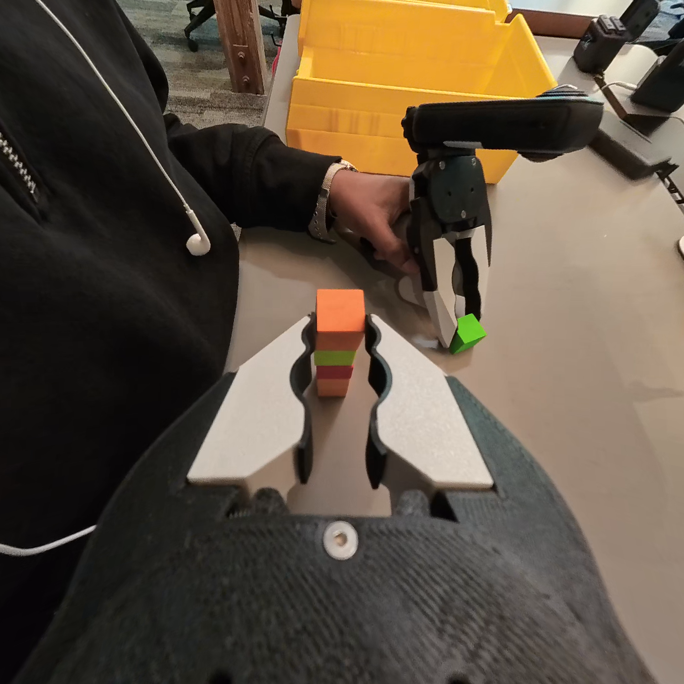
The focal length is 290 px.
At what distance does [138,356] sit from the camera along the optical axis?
0.18m

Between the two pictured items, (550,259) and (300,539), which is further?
(550,259)

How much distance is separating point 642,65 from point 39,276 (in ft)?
3.30

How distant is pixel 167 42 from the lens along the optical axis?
1895mm

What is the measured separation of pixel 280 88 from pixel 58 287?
49.9 cm

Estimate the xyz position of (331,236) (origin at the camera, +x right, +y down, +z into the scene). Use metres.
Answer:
(-0.013, -0.124, 0.337)

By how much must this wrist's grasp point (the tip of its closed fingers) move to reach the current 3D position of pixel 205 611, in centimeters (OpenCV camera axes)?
(-2.0, 5.4, -11.1)

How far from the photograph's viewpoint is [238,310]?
0.954 feet

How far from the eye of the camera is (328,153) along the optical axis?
36.1 centimetres

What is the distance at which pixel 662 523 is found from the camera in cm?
22.9

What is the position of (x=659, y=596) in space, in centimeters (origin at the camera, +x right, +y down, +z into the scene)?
(23.1, 18.5, 20.9)

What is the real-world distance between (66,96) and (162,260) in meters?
0.09

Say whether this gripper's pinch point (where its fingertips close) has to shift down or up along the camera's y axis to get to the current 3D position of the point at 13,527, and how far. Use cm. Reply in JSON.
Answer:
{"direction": "down", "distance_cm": 9.8}

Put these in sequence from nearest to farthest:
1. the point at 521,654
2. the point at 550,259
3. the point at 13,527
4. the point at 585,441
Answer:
the point at 521,654 < the point at 13,527 < the point at 585,441 < the point at 550,259

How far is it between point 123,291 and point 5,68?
104 mm

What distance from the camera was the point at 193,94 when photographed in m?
1.65

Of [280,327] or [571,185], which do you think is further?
[571,185]

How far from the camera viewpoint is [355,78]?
44.6cm

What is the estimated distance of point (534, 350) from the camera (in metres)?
0.29

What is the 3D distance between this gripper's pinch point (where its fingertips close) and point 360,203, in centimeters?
15.5

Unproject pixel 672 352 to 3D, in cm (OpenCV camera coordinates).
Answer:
(34.2, 1.1, 29.7)

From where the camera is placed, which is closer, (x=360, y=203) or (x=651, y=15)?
(x=360, y=203)

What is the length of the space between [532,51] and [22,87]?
496mm

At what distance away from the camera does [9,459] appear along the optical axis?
125mm

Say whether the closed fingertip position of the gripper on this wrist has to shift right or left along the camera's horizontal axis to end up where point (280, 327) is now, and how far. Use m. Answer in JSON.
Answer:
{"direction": "left", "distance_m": 0.061}

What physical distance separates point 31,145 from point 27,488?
0.16 m

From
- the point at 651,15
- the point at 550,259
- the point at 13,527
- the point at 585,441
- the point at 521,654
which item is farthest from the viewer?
the point at 651,15
